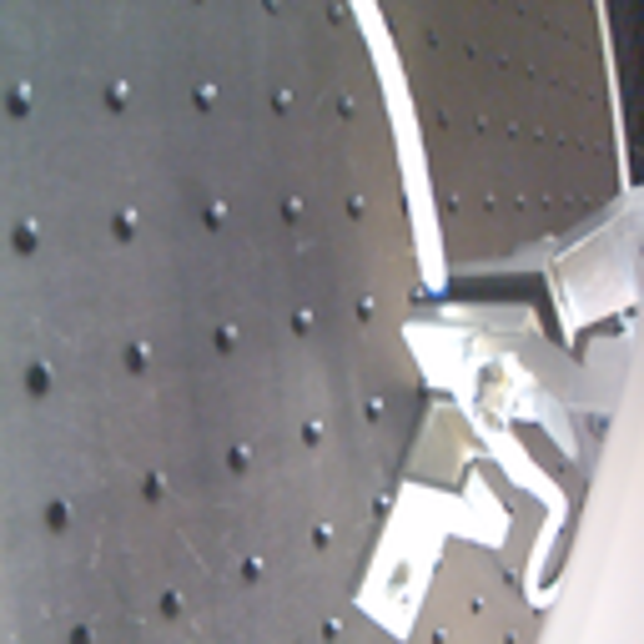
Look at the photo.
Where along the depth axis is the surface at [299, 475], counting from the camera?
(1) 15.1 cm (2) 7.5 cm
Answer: 1
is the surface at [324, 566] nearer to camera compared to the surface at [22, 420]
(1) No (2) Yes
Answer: 1
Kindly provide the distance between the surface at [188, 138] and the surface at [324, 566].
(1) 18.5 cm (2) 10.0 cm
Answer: 2
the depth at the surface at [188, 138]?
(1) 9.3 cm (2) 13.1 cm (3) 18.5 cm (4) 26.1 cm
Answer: 2
